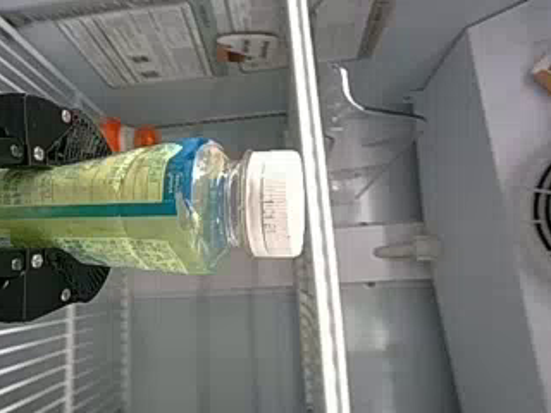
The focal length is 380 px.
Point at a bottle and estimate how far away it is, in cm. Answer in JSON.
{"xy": [154, 207], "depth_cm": 12.7}
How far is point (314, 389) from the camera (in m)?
0.508
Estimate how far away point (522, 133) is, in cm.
37.4
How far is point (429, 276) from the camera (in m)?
0.539
